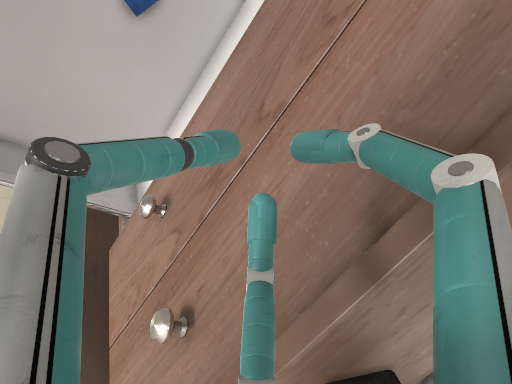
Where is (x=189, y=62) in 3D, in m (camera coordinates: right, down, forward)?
(-0.121, -0.235, 0.642)

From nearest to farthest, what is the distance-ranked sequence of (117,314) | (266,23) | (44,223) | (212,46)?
1. (44,223)
2. (266,23)
3. (117,314)
4. (212,46)

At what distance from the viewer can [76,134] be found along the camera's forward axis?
66.0cm

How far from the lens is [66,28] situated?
55.2 centimetres

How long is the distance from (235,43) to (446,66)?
1.415 ft

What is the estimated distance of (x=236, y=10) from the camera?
61.2 centimetres

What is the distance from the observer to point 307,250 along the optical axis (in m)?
0.263

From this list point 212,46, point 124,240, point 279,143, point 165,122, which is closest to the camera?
point 279,143

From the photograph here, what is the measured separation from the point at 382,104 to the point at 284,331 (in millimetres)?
172

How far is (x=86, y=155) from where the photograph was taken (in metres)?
0.093

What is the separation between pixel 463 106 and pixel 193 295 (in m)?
0.292

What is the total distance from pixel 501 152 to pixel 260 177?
20.4cm

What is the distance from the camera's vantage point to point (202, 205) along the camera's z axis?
41.2 cm

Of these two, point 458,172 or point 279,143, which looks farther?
point 279,143

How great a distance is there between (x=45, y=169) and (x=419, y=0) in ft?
0.892

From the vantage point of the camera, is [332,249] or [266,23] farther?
[266,23]

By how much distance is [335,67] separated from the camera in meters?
0.302

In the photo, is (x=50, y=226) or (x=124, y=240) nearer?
(x=50, y=226)

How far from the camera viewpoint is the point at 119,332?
48.6 cm

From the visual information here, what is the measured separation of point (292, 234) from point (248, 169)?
10.3cm

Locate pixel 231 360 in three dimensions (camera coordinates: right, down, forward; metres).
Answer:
(-0.020, 0.139, 0.291)

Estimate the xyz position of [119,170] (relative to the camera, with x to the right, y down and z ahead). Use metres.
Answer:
(-0.040, -0.006, 0.102)

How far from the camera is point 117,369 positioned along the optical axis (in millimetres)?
455
